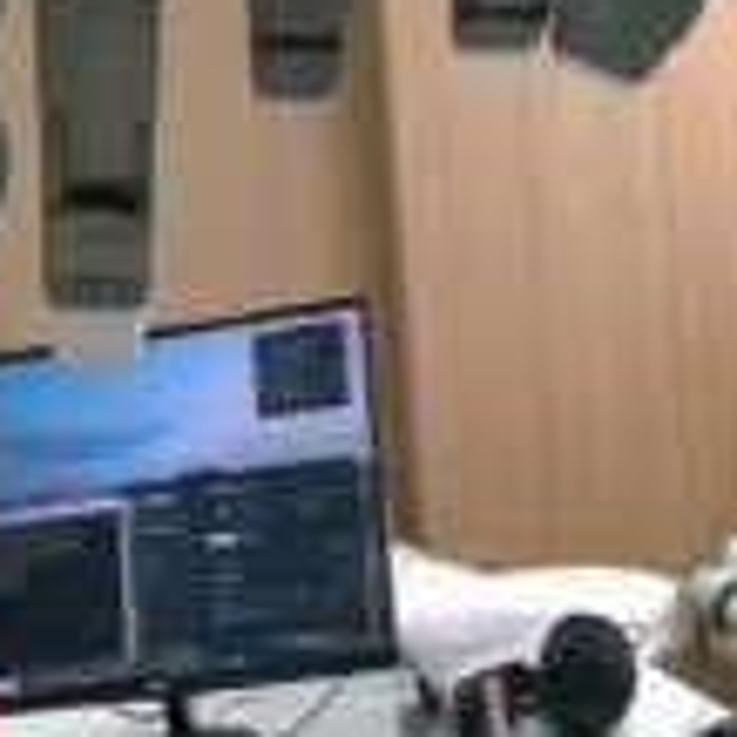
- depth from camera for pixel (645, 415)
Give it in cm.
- 276.8 centimeters
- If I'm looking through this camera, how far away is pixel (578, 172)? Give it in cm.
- 275.5 centimeters
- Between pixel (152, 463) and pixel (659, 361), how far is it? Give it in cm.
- 203.3 centimeters
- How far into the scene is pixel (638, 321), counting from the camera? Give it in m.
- 2.777 meters
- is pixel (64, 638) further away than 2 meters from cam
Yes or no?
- no
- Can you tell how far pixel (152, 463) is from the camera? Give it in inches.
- 42.0 inches
